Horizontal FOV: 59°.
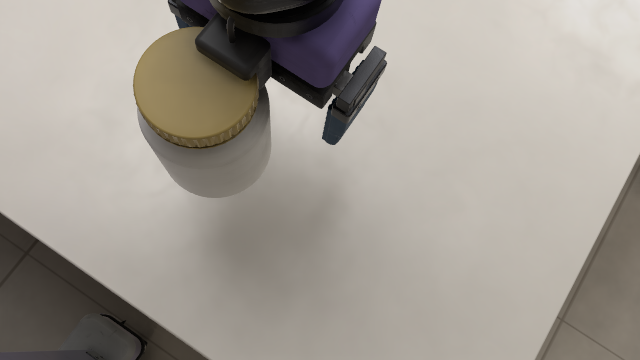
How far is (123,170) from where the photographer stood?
44.7 cm

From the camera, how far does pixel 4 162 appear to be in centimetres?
44.2

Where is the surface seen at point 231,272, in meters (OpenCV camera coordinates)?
(-0.067, 0.070, 0.430)

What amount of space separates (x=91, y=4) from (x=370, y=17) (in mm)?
310

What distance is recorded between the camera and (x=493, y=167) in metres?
0.467

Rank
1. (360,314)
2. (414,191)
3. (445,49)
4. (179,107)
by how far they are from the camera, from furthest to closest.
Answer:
1. (445,49)
2. (414,191)
3. (360,314)
4. (179,107)

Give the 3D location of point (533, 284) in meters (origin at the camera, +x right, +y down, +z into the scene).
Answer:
(0.166, 0.081, 0.443)

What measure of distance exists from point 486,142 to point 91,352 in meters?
0.725

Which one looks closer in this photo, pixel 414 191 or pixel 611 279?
pixel 414 191

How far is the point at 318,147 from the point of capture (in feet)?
1.517

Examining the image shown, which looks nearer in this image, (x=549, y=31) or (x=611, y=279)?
(x=549, y=31)

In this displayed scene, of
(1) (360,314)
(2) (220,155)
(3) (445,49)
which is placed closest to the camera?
(2) (220,155)

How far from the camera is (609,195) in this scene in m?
0.467

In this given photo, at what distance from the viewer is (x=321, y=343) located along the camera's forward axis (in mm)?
420

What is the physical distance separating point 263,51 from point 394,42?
0.246 metres

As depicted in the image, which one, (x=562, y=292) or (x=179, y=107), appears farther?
(x=562, y=292)

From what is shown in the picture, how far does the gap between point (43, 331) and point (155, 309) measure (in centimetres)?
84.8

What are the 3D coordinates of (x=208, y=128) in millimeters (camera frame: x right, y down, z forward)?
(-52, -24, 268)

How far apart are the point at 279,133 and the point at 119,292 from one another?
0.172 meters

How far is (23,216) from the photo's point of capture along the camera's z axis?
17.00 inches

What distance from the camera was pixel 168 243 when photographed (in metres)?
0.433

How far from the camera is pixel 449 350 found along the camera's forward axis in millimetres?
425

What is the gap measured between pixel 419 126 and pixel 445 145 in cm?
2.6
